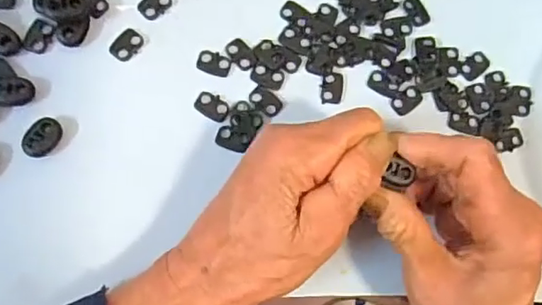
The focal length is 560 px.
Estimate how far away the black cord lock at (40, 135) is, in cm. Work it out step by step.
Edges: (22, 137), (62, 137)
Physical size ≈ 2.1 cm
Size in the image = 62 − 22 = 40 px
Depth = focal length × physical size ÷ size in the image = 560 × 2.1 ÷ 40 = 29.4 cm
